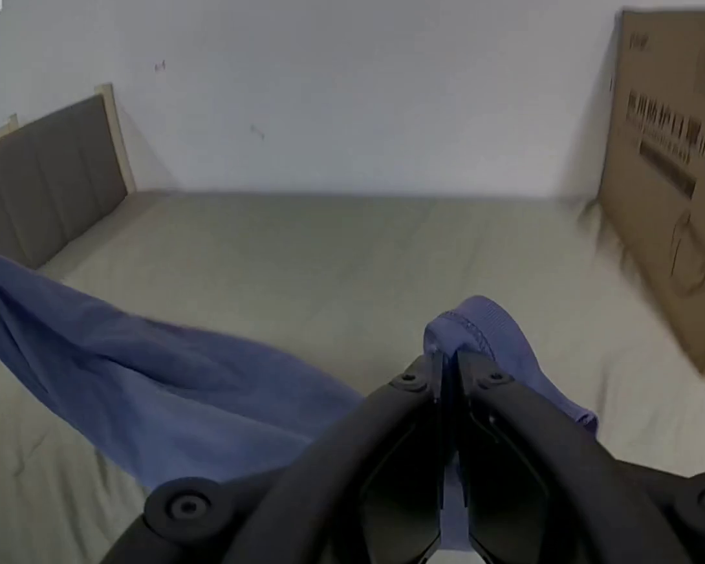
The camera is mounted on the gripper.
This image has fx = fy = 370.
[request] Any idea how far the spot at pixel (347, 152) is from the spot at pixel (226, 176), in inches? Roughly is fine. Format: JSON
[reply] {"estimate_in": 16}
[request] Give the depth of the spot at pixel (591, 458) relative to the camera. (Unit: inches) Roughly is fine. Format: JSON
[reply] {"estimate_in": 2}
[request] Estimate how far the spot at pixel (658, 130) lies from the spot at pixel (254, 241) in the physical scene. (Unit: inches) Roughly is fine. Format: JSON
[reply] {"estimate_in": 33}
